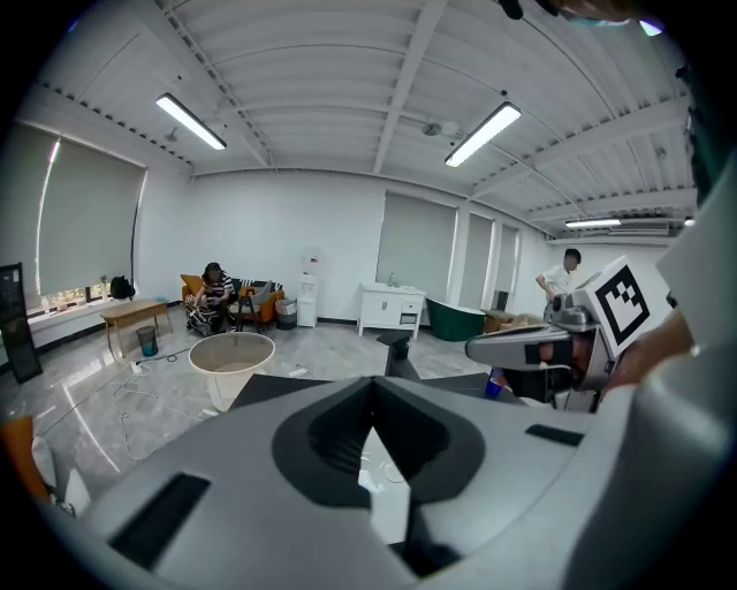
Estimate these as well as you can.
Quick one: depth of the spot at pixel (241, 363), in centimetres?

It's about 117.8cm away.

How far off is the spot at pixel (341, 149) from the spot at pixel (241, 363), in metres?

They're about 2.933m apart.

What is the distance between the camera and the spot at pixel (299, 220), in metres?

I'd say 2.613m.

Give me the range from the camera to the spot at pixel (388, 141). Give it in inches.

66.1in or so.

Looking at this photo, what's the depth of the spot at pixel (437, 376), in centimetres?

Looks like 171.0cm.

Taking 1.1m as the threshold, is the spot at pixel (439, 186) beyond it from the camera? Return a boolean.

True

